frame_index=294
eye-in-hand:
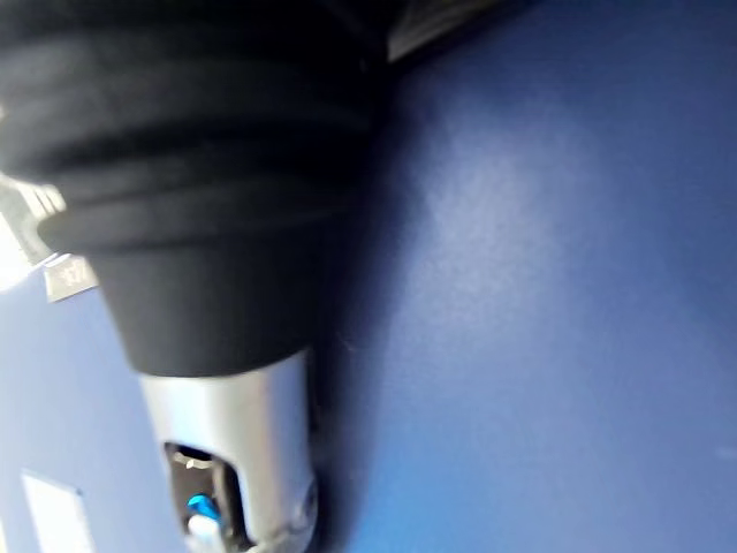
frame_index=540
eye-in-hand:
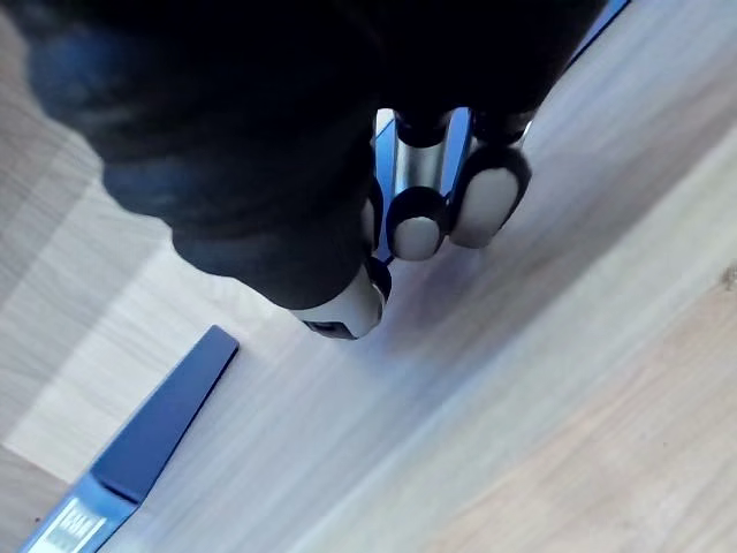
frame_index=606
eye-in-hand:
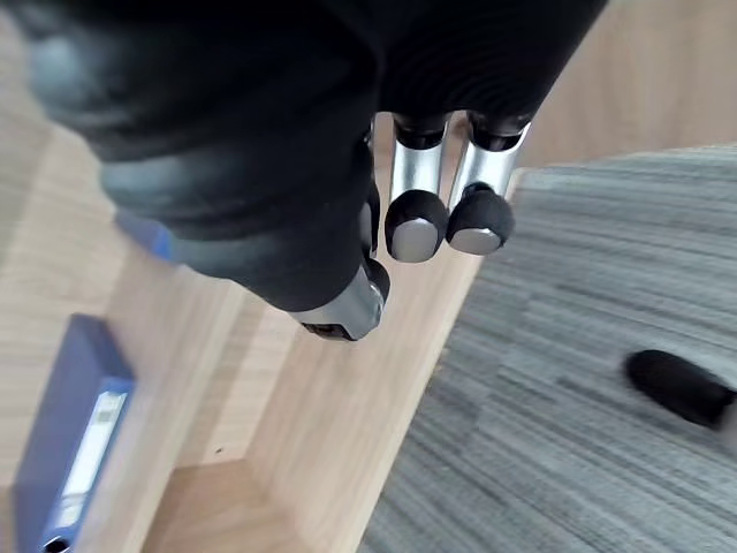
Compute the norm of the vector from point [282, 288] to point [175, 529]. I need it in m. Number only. 0.699
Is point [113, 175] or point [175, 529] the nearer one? point [113, 175]
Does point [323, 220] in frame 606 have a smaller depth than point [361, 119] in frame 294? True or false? True.
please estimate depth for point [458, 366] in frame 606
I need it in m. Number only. 0.665
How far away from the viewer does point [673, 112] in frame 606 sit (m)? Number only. 0.427
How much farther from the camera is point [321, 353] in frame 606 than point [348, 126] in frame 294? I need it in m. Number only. 0.699
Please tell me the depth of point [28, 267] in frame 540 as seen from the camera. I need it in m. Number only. 0.393
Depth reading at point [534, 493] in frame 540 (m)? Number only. 0.082
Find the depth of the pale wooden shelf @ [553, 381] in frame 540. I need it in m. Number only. 0.081
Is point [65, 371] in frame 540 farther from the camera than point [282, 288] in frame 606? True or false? True.
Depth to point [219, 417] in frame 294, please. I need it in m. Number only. 0.111
